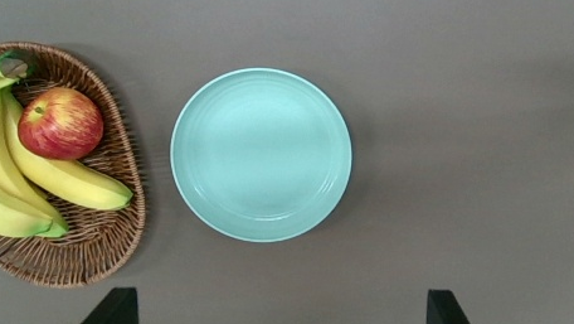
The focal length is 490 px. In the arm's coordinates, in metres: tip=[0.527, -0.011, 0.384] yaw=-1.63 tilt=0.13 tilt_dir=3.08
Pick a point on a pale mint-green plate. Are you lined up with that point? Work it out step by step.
Pale mint-green plate: pixel (261, 155)
Spot straight below the gripper: (305, 96)
Offset right in the picture ≈ -0.052 m
Offset up in the picture ≈ -0.068 m
Picture right, in the arm's axes = (cos(yaw), sin(yaw)) = (cos(-1.63), sin(-1.63)) = (-0.059, -0.998)
Picture up, in the arm's axes = (-sin(yaw), cos(yaw)) = (0.998, -0.059)
Move = offset right × picture right + offset up × picture up = -0.052 × (-0.059, -0.998) + (-0.068) × (0.998, -0.059) = (-0.065, 0.056) m
Goal = tip + move = (0.527, -0.011) + (-0.065, 0.056) = (0.462, 0.045) m
Length of the move = √((-0.065)² + 0.056²) = 0.086 m
Lined up (within 0.02 m)? 0.086 ≥ 0.02, so no
